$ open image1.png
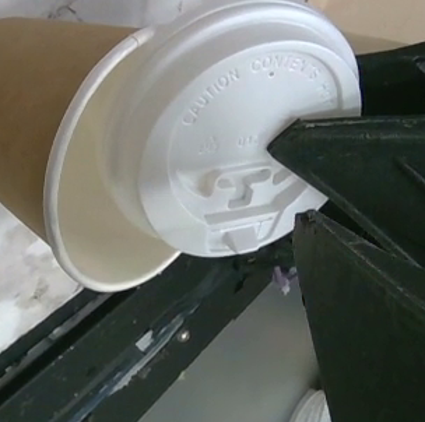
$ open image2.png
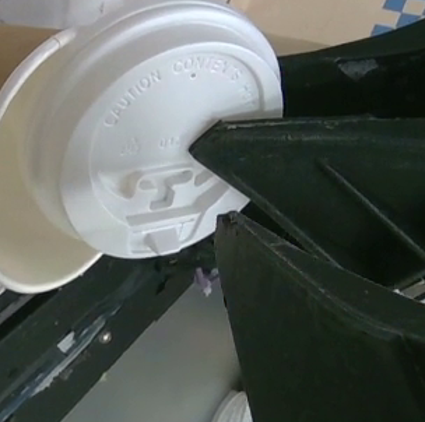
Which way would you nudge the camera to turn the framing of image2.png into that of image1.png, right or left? Left
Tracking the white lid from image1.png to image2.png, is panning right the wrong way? Yes
